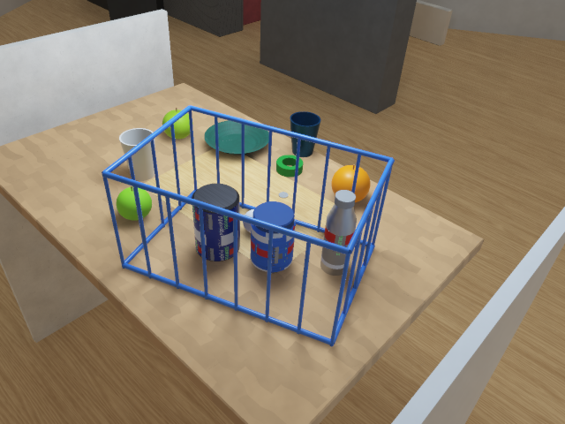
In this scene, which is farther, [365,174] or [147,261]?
[365,174]

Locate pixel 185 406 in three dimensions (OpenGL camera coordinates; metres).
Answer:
(-0.257, -0.518, -1.323)

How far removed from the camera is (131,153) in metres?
0.72

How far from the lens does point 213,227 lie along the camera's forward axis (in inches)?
29.96

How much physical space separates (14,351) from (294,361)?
1108mm

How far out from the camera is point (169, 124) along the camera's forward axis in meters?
0.79

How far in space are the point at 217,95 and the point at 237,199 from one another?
210.3 centimetres

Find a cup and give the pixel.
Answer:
(142, 155)

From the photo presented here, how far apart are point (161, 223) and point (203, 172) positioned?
181mm

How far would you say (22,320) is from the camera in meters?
1.51

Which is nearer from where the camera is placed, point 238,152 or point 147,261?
point 147,261

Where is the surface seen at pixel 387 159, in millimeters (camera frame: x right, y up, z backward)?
(157, 79, -742)

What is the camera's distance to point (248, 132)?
3.692ft

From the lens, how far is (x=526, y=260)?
0.63 metres

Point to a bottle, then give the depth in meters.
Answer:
(338, 231), 0.743 meters

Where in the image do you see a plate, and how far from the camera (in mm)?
(233,138), 1110 mm

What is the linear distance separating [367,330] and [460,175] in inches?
67.79

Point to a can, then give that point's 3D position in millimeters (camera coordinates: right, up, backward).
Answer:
(216, 223), at (-100, -17, -756)

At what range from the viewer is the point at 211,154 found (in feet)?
3.48

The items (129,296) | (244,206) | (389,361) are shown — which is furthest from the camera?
(389,361)

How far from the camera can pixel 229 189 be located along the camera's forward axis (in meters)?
0.78
